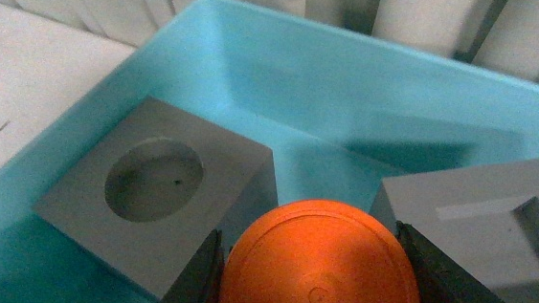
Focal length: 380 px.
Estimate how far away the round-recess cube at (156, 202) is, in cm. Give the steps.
Real size ~ 8.7 cm
Edges: (99, 258), (230, 131)
Apparent size = sqrt((230 - 99)**2 + (258 - 131)**2) = 182 px
Distance = focal length * real size / apparent size = 380 * 8.7 / 182 = 18.2 cm
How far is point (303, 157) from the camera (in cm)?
29.0
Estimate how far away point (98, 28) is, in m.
0.397
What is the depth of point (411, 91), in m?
0.219
